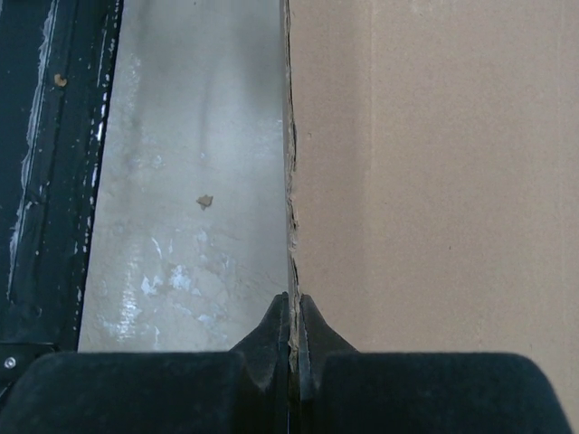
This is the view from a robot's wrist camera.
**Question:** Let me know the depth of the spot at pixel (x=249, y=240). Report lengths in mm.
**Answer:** Roughly 388 mm from the viewpoint.

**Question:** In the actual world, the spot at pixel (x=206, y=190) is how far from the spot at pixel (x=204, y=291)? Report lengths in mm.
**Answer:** That's roughly 99 mm.

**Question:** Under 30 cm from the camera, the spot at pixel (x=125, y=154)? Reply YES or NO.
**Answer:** NO

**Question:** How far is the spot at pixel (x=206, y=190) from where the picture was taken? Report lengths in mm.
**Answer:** That's 393 mm.

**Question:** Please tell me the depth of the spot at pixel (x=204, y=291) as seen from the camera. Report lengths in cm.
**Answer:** Roughly 37.8 cm.

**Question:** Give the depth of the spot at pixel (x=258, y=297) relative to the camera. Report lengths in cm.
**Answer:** 38.0 cm.

